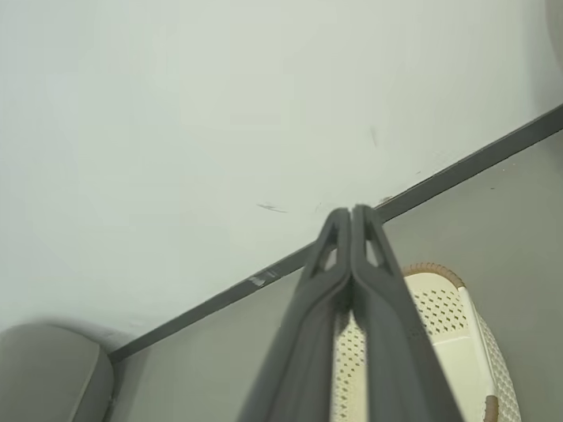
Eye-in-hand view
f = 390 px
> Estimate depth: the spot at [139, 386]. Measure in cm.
The spot at [139, 386] sits about 108.5 cm away.
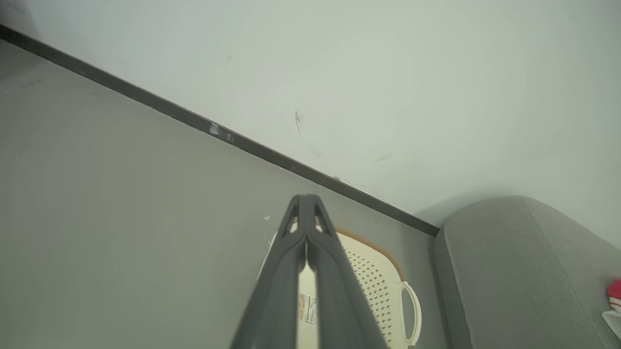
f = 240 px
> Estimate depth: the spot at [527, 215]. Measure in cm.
The spot at [527, 215] sits about 53.8 cm away.
